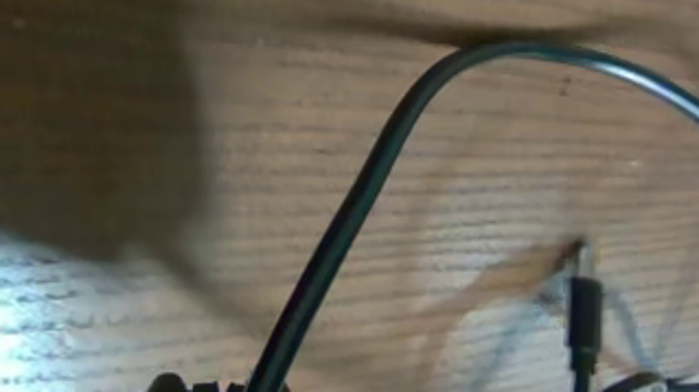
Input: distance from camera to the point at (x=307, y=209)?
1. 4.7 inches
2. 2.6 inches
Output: 1
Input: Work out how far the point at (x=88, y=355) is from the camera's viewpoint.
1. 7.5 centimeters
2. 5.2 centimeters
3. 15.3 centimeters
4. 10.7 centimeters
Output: 4
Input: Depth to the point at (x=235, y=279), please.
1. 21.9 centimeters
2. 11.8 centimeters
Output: 2
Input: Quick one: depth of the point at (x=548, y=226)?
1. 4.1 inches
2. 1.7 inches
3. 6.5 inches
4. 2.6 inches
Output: 3
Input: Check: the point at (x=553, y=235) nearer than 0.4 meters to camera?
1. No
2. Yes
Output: 2
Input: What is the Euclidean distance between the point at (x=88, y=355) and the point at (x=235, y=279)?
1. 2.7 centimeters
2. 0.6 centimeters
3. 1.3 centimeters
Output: 1
